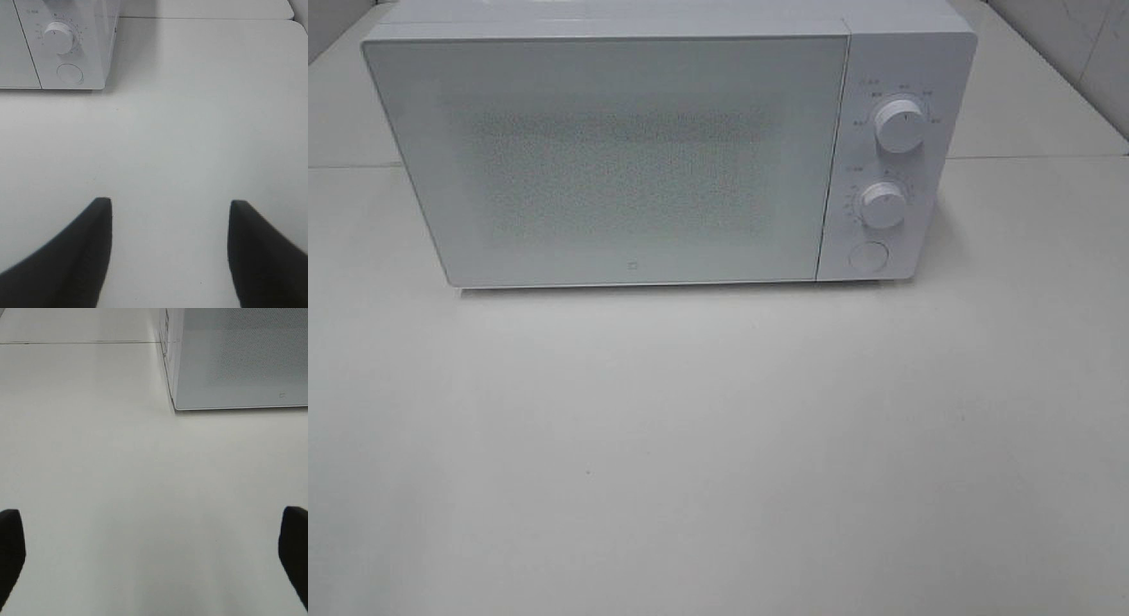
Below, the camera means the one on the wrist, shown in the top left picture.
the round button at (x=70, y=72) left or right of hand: left
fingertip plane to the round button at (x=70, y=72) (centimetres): 38.3
